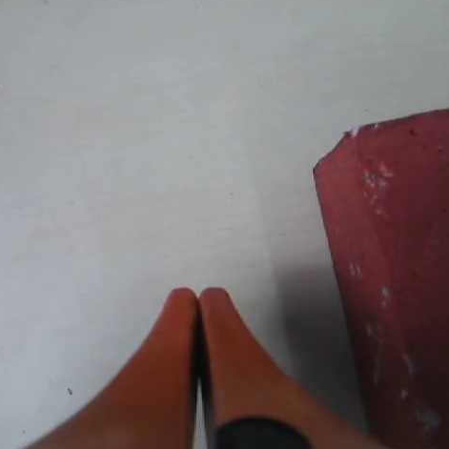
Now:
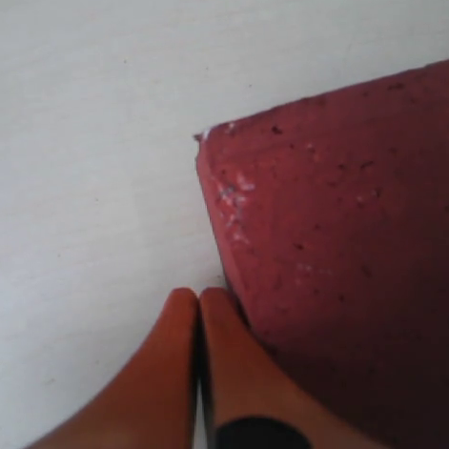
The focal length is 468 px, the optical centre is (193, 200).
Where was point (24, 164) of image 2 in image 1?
[169, 161]
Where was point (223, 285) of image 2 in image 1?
[333, 276]
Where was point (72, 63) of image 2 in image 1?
[214, 83]
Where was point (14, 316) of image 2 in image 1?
[154, 285]
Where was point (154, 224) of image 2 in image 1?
[275, 220]
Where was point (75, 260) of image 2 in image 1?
[206, 244]
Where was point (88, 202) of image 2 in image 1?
[219, 197]
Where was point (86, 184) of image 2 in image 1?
[219, 182]
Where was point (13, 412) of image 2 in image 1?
hidden
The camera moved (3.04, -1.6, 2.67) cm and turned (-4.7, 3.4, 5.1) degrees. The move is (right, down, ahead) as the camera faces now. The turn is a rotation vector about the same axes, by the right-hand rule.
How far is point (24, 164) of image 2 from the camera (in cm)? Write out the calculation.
Same point in image 1: (169, 161)
Lens distortion: small
With the camera's turn undone = (169, 161) rotated by (4.7, -3.4, -5.1) degrees = (136, 125)
Shift in x = 136 - 24 = 112 px
Pixels from centre = 136 - 193 = -57 px
Depth = (focal length * move right - pixels from centre * move ahead) / shift = (468 * 3.04 - (-57) * 2.67) / 112 = (1422.72 - (-152.19)) / 112 = 1574.91 / 112 = 14.1 cm
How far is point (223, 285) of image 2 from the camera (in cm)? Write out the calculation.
Same point in image 1: (333, 276)
Lens distortion: small
With the camera's turn undone = (333, 276) rotated by (4.7, -3.4, -5.1) degrees = (307, 225)
Shift in x = 307 - 223 = 84 px
Pixels from centre = 307 - 193 = 114 px
Depth = (focal length * move right - pixels from centre * move ahead) / shift = (468 * 3.04 - 114 * 2.67) / 84 = (1422.72 - 304.38) / 84 = 1118.34 / 84 = 13.3 cm
